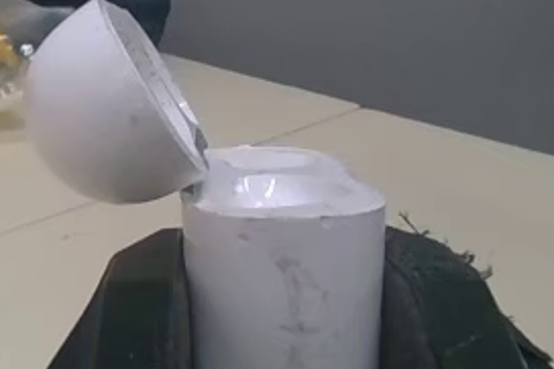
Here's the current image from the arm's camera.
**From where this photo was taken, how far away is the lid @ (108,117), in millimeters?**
79 mm.

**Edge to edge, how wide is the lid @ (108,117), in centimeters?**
1.6 cm.

